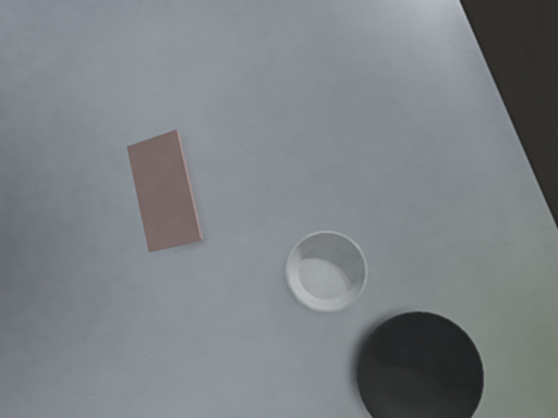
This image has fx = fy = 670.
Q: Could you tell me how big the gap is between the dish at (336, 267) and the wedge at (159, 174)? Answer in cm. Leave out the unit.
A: 11.2
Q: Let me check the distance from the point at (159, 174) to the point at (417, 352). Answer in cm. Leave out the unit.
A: 39.8
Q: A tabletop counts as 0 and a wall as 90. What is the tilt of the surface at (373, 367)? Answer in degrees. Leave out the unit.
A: 37
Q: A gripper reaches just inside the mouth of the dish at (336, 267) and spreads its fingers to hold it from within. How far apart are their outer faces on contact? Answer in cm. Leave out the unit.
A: 9.6
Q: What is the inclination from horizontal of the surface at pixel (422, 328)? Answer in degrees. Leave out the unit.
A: 41
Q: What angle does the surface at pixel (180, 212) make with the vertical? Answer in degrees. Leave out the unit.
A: 71
